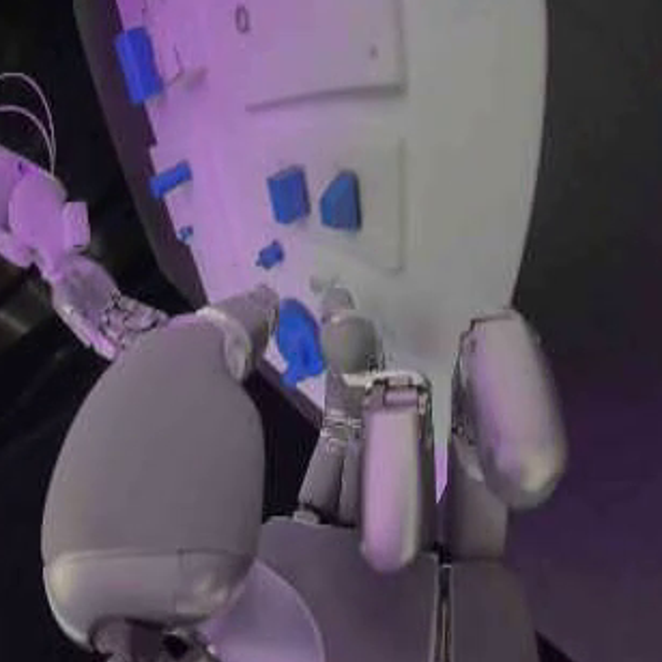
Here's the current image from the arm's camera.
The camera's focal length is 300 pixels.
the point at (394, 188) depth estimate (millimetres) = 121
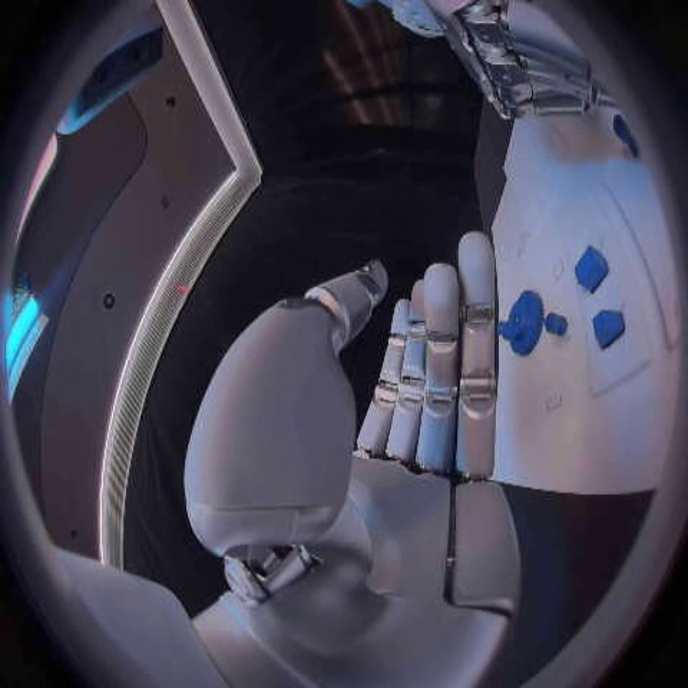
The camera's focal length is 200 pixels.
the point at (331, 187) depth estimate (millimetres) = 1052
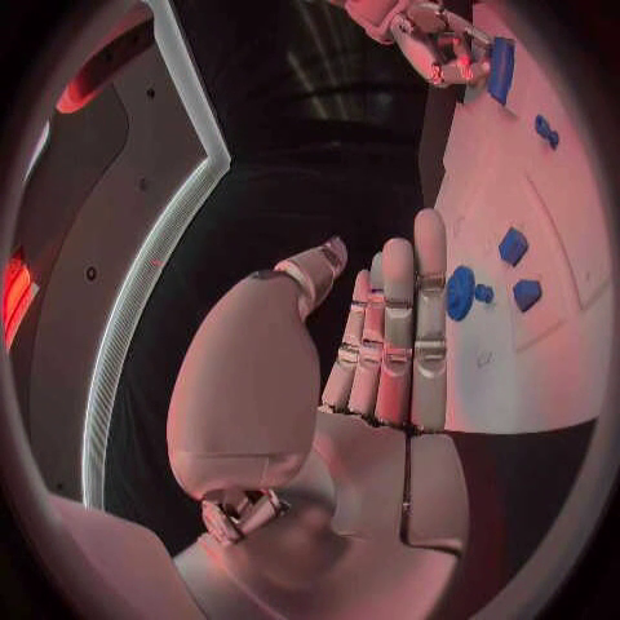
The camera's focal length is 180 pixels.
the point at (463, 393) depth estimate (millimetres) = 151
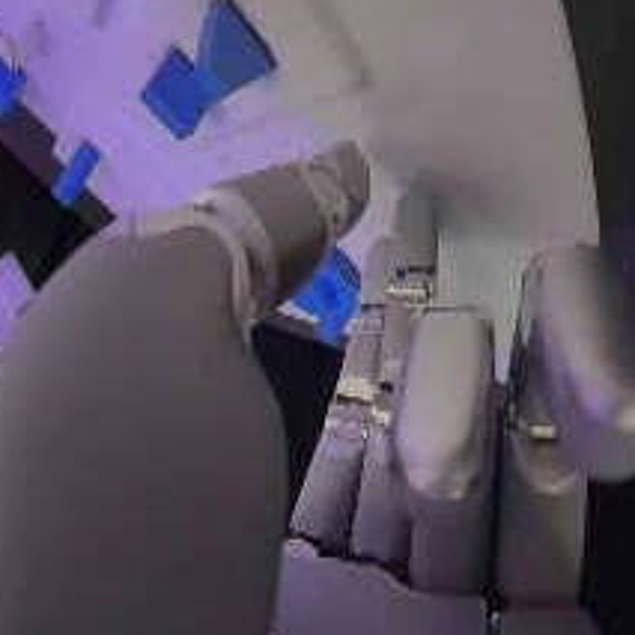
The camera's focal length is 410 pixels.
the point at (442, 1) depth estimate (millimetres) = 79
